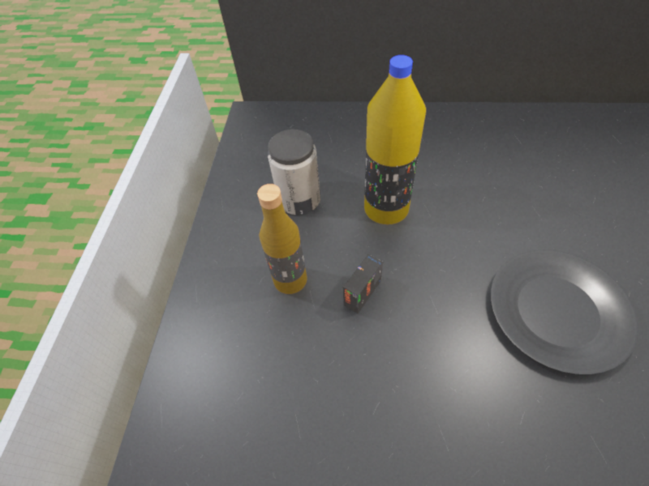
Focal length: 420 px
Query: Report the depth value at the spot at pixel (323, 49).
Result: 1035 millimeters
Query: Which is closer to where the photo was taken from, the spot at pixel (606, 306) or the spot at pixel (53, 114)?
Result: the spot at pixel (606, 306)
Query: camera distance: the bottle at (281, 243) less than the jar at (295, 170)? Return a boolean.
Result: true
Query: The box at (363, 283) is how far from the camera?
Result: 663 millimeters
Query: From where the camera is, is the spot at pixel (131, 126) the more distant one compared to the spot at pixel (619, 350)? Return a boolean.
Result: true
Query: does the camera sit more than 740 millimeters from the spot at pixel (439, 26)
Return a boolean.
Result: true
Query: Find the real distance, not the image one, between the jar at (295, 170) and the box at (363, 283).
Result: 229 millimeters
